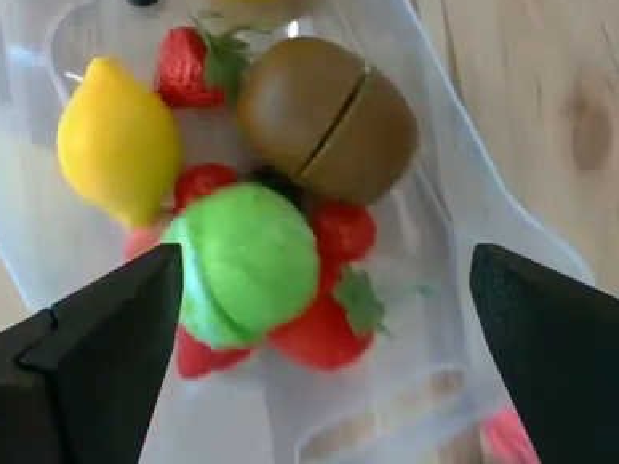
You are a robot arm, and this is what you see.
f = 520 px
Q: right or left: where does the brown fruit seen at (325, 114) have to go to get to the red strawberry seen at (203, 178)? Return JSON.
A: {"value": "left"}
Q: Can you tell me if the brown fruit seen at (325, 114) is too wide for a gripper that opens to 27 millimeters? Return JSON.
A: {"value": true}
